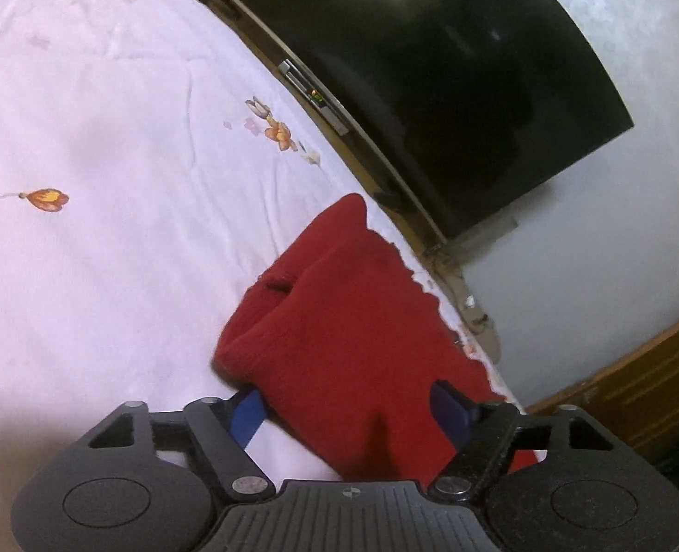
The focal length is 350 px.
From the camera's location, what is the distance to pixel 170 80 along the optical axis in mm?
175

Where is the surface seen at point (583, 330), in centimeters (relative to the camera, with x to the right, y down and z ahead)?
(99.4, 20.6, 116.3)

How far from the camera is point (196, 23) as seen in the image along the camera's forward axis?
0.863 feet

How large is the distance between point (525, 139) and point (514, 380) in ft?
3.368

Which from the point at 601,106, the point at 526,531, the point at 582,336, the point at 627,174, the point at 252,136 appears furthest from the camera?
the point at 582,336

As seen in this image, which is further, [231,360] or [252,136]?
[252,136]

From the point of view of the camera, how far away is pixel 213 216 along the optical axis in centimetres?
14.9

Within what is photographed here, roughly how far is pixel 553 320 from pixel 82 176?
1.444 metres

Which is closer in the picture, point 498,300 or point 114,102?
point 114,102

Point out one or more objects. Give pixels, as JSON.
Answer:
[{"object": "wooden cabinet", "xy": [666, 381]}]

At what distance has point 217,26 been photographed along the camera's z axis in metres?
0.307

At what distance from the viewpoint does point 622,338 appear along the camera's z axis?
1.122 metres

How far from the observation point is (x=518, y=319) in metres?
1.216

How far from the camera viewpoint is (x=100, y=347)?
3.05 inches

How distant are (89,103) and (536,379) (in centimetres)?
161.8

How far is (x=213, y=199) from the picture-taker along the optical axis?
0.155 m

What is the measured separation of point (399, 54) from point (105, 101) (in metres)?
0.798

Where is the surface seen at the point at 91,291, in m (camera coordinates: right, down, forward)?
(-0.072, 0.003, 0.083)
